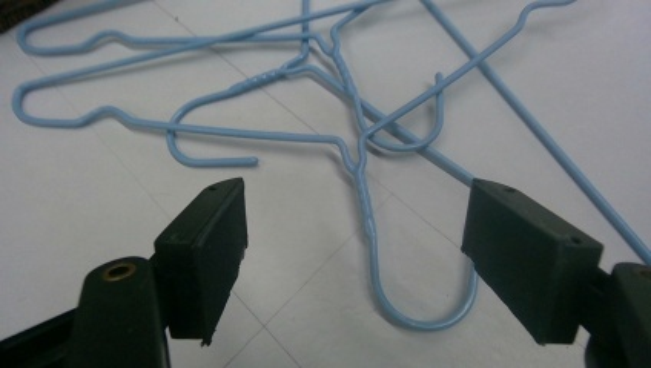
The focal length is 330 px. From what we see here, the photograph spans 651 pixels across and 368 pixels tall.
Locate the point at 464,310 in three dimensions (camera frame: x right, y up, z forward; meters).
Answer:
(0.064, -0.059, 0.153)

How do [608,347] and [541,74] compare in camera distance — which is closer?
[608,347]

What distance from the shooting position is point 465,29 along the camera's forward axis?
22.6cm

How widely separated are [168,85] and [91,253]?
0.112 metres

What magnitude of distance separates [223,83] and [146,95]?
0.163 feet

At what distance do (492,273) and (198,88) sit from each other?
0.648 feet

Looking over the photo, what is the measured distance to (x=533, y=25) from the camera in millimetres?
226

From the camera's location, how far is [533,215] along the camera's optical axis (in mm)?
76

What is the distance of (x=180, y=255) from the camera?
0.066 metres

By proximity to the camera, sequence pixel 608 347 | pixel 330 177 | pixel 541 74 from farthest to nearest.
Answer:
pixel 541 74 → pixel 330 177 → pixel 608 347

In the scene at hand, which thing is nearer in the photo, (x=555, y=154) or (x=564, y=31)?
(x=555, y=154)

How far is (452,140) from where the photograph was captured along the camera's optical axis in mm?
192

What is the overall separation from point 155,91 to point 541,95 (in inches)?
9.51

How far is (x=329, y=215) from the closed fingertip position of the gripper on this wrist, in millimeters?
65

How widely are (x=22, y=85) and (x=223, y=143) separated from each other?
0.479 ft

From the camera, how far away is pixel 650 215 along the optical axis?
0.169 metres

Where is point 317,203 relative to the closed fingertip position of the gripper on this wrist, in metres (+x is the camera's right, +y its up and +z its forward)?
(-0.013, -0.004, 0.067)

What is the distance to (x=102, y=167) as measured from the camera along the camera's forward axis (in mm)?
193

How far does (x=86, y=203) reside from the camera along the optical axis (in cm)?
18.4

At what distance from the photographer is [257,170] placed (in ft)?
0.618

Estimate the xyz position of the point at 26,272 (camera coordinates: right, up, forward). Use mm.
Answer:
(-152, -46, 170)

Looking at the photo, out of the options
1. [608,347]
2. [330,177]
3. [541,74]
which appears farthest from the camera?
[541,74]

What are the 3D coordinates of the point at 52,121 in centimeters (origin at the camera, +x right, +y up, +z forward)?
(-16.8, 3.8, 20.4)

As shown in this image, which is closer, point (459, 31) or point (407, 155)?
point (407, 155)

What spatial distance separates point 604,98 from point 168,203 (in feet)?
0.860

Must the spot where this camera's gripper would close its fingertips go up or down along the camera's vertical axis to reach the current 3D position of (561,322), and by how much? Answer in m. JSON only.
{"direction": "down", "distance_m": 0.023}

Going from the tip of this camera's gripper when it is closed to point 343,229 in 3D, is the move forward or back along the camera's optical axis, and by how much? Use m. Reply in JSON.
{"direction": "forward", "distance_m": 0.060}
